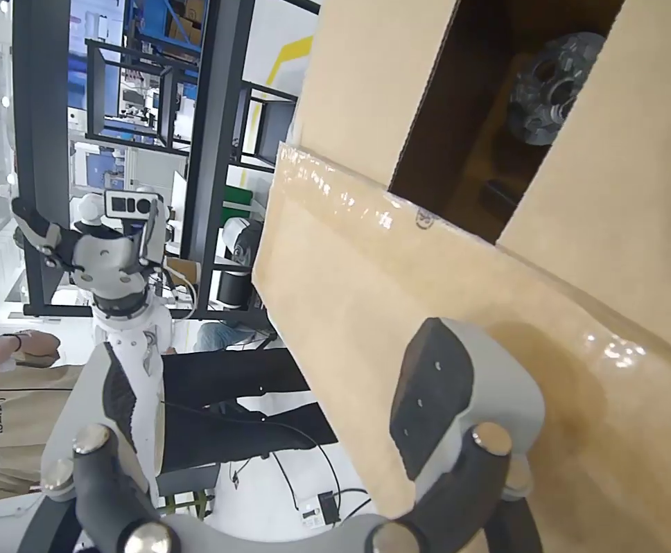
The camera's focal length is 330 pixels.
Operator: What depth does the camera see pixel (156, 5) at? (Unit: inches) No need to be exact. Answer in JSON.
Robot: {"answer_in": 86}
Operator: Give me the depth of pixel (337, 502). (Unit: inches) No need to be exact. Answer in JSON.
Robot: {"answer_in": 52}
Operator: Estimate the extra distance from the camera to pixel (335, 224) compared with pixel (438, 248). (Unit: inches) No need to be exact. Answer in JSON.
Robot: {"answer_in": 2}
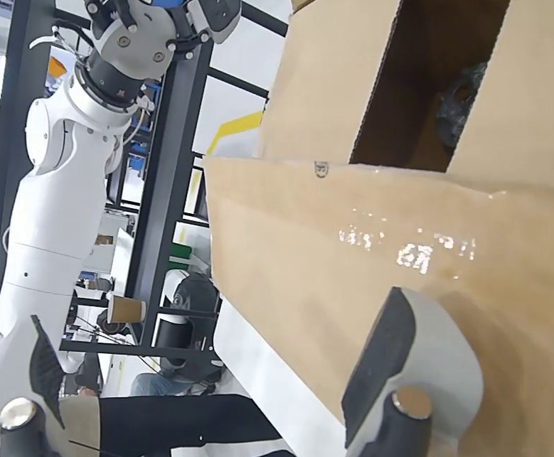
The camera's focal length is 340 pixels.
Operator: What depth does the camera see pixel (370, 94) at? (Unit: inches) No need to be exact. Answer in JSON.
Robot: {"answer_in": 8}
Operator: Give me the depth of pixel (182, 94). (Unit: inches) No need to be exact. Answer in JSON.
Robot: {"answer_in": 30}
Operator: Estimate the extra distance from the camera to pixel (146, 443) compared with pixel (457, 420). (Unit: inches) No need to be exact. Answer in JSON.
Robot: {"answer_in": 27}
